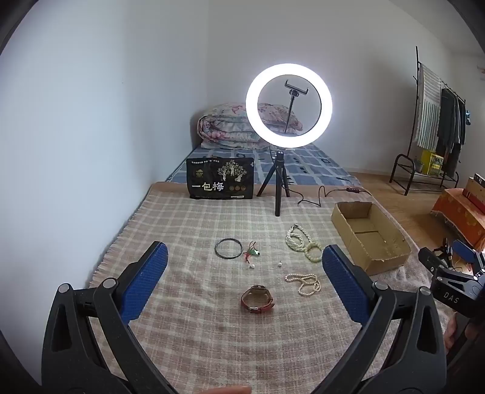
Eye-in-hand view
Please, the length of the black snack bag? My estimate is 23.3 centimetres.
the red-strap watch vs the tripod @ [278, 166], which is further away the tripod
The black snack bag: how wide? roughly 14.4 centimetres
